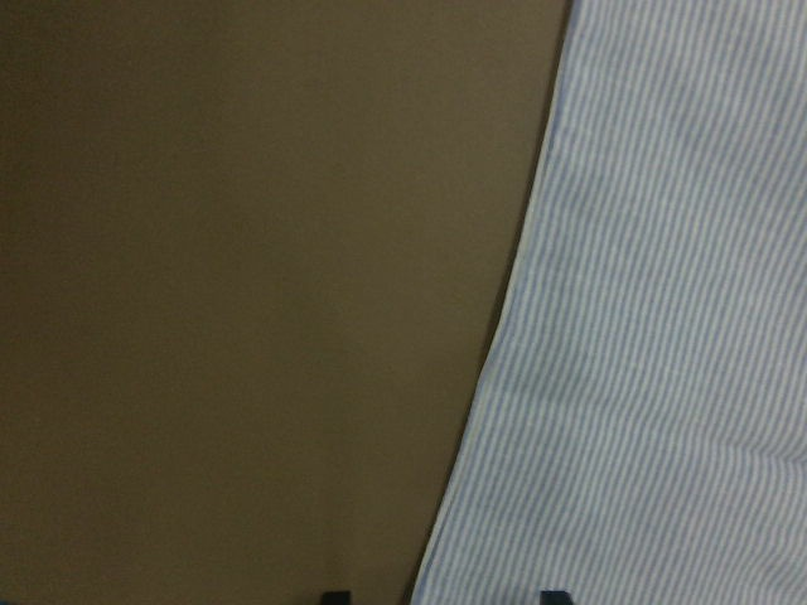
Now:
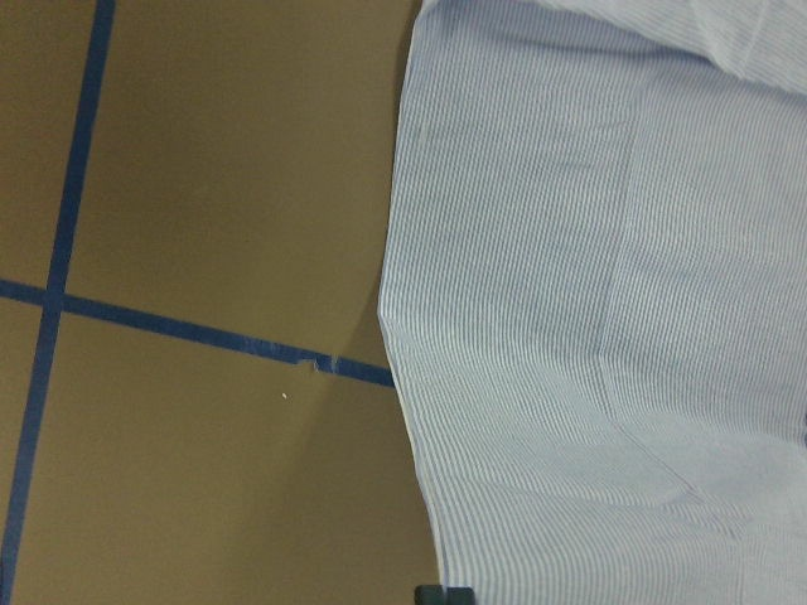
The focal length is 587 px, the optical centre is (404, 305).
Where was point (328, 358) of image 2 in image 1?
out of view
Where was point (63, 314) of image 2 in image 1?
out of view
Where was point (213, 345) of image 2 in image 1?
out of view
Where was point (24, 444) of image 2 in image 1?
out of view
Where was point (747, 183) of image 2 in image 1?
out of view
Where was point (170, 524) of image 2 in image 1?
out of view
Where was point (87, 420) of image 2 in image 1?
out of view
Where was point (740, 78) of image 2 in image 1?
out of view
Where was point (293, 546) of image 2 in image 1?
out of view
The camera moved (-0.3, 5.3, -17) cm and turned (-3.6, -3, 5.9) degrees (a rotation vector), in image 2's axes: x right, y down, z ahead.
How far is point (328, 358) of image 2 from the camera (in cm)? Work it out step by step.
Match in image 1: out of view, so can't triangulate
Depth by eye ≈ 33.1 cm
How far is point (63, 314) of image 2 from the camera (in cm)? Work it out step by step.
Match in image 1: out of view, so can't triangulate
Depth by eye ≈ 31.8 cm
